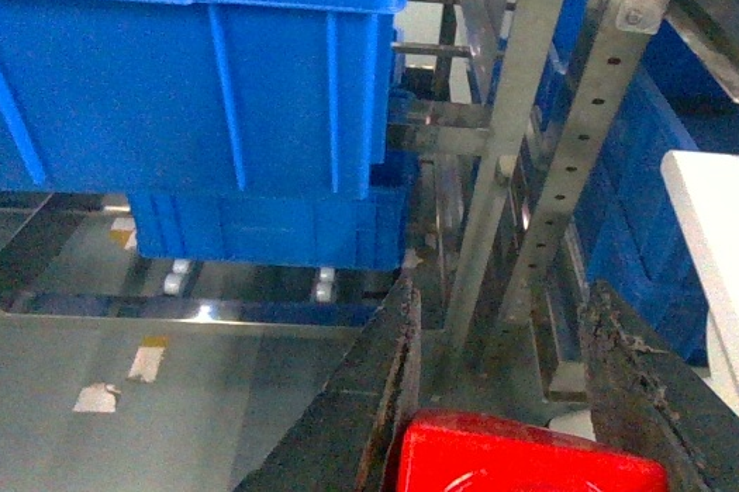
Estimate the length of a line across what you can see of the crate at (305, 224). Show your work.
True size ≈ 43.1 cm
Opposite edges: (140, 251), (407, 208)
Size in pixels = √((407 − 140)² + (251 − 208)²) = 270 px
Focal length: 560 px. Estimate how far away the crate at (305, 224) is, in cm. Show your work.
Distance = focal length × true size / size in pixels = 560 × 43.1 / 270 = 89.4 cm
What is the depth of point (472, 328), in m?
1.00
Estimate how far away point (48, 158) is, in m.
0.37
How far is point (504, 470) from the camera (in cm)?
6.6
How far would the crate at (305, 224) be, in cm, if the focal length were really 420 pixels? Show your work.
Distance = focal length × true size / size in pixels = 420 × 43.1 / 270 = 67.0 cm
